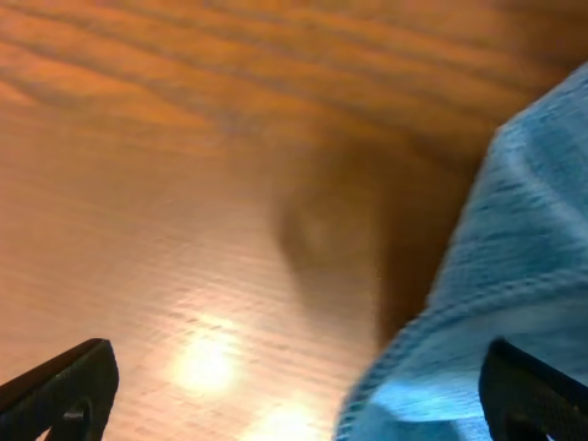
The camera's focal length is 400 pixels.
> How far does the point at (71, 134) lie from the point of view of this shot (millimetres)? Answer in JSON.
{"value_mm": 176}
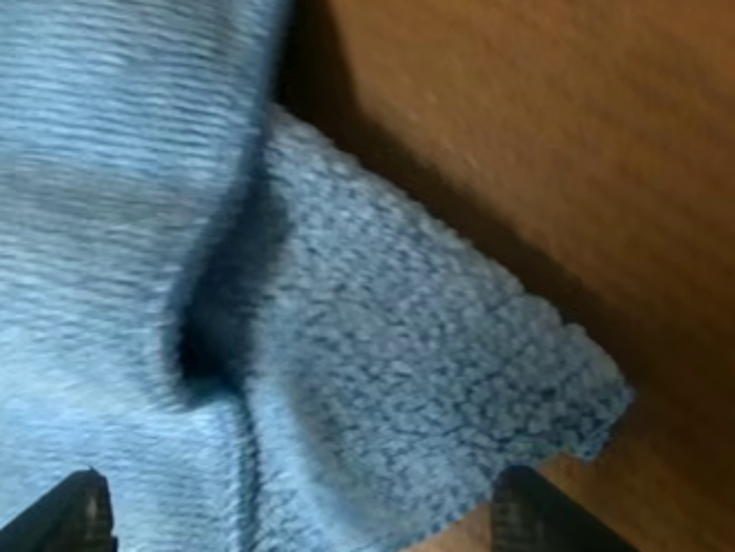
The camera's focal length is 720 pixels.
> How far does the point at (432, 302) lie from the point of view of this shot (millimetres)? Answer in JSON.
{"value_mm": 114}
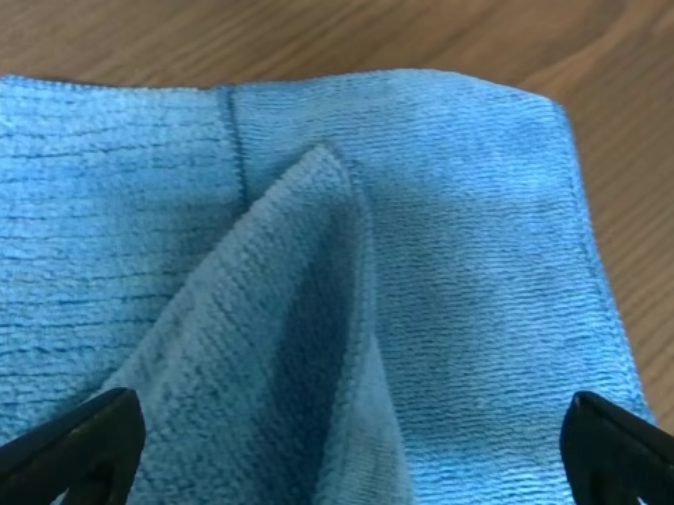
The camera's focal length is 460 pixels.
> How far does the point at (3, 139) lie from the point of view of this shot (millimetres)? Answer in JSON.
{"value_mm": 156}
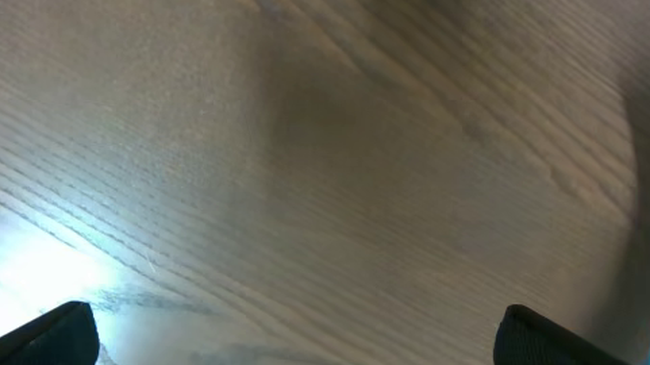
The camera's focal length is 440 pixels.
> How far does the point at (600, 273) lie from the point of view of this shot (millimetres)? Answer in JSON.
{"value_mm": 357}
